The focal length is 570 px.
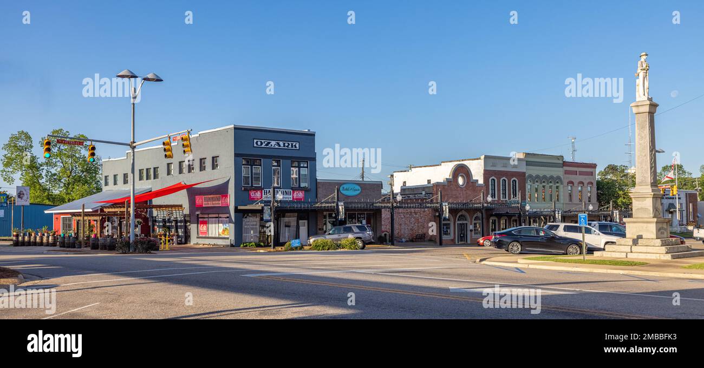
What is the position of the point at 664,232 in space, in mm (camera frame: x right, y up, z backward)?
(13281, -2085, -24141)

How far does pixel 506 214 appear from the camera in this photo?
5400 centimetres

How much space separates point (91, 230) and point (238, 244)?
14.4 meters

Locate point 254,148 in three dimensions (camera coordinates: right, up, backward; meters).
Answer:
(-7.28, 2.64, -42.28)

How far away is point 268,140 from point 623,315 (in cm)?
3531

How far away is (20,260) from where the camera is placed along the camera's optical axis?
26.5m

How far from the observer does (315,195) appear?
1758 inches

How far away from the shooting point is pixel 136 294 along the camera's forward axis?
13.0 meters

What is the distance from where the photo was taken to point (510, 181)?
56.8 meters

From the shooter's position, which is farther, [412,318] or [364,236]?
[364,236]

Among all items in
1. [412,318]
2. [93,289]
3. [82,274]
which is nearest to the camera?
[412,318]

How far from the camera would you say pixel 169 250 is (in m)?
36.7

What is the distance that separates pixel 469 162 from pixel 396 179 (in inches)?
485

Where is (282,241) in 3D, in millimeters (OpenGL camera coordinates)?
(-5227, -4291, -42625)

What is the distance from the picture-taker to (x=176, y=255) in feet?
100.0

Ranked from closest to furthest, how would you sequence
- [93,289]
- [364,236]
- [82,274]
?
[93,289]
[82,274]
[364,236]

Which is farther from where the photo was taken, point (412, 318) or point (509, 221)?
point (509, 221)

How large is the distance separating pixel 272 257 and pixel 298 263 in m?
5.02

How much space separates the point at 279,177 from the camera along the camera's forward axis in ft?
142

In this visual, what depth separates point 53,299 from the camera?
12.5 meters

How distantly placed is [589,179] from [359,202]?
33254 millimetres

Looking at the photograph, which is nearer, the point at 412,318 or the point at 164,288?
the point at 412,318
